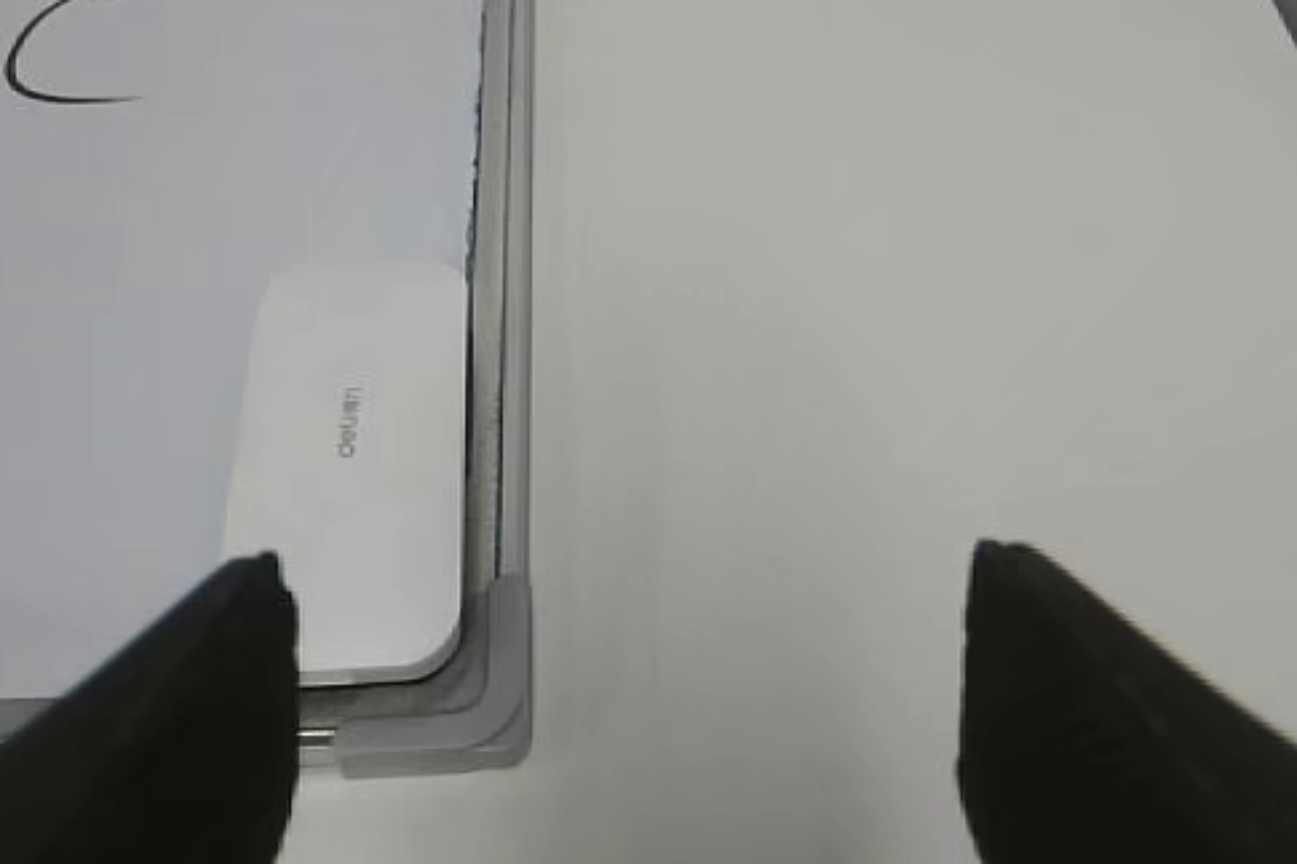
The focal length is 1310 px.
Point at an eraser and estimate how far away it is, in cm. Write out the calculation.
Position in the image: (351, 461)
Edges: (234, 471), (464, 474)
Size in pixels = √((464 - 234)² + (474 - 471)²) = 230 px
Physical size ≈ 6.6 cm
Distance from the camera = focal length × physical size / size in pixels = 1310 × 6.6 / 230 = 37.6 cm
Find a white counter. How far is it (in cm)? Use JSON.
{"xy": [902, 252], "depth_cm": 43.6}
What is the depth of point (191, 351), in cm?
40.2
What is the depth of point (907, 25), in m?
0.507
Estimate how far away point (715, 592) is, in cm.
36.0
